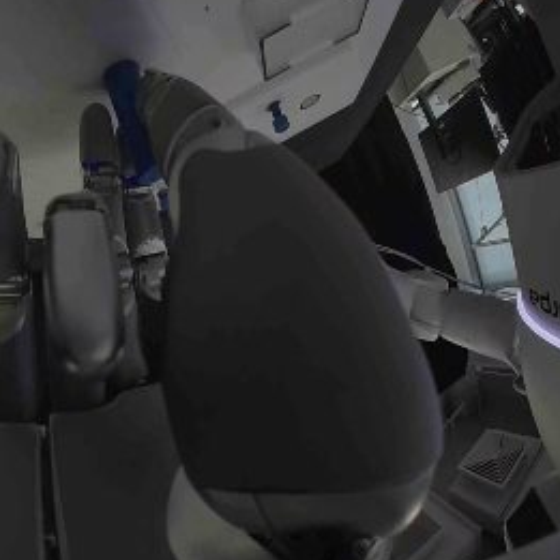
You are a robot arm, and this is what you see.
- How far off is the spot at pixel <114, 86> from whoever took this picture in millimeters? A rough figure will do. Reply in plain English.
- Judging by eye, the spot at pixel <114, 86> is 90 mm from the camera.
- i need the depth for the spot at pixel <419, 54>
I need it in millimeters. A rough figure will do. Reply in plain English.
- The estimated depth of the spot at pixel <419, 54> from the camera is 1205 mm.
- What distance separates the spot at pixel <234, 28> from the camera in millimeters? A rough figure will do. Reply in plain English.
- The spot at pixel <234, 28> lies at roughly 127 mm from the camera.
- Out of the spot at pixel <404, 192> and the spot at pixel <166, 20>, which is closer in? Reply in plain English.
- Between the spot at pixel <404, 192> and the spot at pixel <166, 20>, the one closer to the camera is the spot at pixel <166, 20>.
